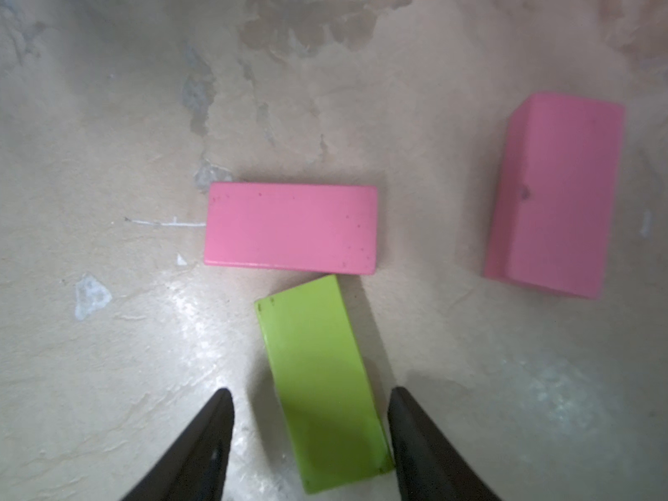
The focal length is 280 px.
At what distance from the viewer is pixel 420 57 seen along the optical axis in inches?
4.67

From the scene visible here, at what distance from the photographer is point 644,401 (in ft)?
0.35

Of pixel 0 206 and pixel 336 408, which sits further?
pixel 0 206

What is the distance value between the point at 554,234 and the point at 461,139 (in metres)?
0.05

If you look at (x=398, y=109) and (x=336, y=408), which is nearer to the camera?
(x=336, y=408)

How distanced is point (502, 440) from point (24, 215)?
0.696ft

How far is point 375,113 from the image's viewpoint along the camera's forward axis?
11.7 centimetres

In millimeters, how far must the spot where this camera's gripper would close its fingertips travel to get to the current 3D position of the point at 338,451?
14

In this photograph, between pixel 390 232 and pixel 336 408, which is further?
pixel 390 232

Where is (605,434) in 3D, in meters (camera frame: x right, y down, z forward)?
(0.092, 0.059, 0.105)

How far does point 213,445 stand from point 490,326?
0.10m

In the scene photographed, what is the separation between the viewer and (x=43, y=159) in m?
0.12

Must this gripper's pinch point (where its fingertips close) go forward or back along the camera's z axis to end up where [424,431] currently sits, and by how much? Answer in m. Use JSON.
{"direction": "back", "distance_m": 0.019}

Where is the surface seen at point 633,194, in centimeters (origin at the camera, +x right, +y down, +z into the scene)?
(10.9, -1.9, 11.3)

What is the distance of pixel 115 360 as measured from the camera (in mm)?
109

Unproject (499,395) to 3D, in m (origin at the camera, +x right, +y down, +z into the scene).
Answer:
(0.058, 0.048, 0.106)

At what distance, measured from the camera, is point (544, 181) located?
0.10m

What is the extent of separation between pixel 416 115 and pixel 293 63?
56 mm

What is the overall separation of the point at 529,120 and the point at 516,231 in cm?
3.6

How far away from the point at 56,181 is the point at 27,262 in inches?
1.39

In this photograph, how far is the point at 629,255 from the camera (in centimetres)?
11.0

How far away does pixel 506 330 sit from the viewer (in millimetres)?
108

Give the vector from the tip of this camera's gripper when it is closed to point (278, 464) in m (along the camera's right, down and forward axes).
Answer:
(-0.014, 0.025, 0.010)

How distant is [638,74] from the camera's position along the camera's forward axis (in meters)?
0.12

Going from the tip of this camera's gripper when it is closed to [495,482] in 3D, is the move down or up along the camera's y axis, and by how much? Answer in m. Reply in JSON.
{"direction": "down", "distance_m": 0.025}
